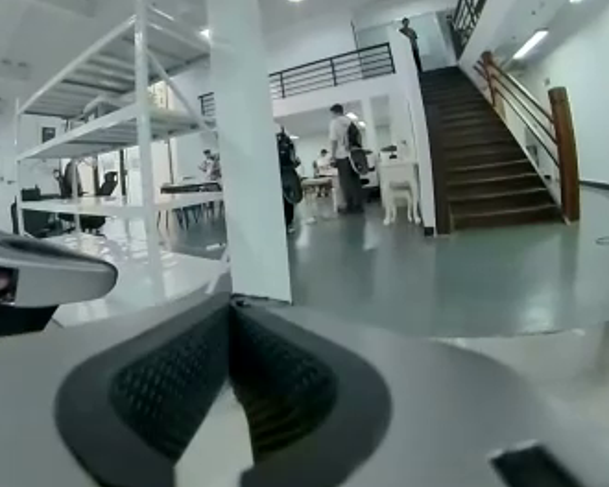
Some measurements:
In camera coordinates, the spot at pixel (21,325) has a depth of 0.16 meters.
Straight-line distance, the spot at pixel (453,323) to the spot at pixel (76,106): 3.03 meters.
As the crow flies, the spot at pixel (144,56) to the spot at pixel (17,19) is 2.46 meters.
